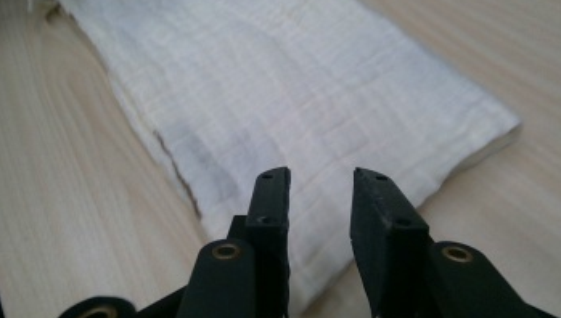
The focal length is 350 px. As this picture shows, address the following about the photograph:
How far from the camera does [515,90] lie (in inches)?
6.83

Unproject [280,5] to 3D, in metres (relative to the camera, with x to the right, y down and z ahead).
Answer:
(0.000, -0.100, 0.230)

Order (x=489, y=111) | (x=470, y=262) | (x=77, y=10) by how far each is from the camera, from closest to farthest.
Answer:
(x=470, y=262)
(x=489, y=111)
(x=77, y=10)

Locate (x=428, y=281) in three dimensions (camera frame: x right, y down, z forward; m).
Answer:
(0.028, 0.023, 0.064)

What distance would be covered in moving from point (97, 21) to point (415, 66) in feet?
0.705

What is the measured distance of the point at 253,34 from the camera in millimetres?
219

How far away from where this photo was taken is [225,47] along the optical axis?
21.5cm

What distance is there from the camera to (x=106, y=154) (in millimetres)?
183

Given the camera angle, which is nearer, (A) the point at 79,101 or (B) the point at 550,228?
(B) the point at 550,228

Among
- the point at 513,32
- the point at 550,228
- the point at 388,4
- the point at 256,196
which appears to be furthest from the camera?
the point at 388,4

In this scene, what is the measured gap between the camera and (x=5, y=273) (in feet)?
0.508

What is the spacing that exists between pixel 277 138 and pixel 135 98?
8.9 centimetres

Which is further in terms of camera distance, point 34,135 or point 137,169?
point 34,135

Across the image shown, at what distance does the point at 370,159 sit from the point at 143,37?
16.8 centimetres

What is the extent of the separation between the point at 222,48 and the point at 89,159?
3.89 inches

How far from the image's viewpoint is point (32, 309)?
14.5cm

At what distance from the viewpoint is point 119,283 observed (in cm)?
14.6

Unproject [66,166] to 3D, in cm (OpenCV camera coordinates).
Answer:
(-11.2, 0.4, 18.3)

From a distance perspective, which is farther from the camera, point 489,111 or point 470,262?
point 489,111

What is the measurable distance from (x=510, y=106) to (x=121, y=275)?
0.196m

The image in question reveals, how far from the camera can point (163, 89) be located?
0.203 meters

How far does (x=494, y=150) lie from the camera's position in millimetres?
159

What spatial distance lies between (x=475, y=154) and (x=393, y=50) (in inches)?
3.00
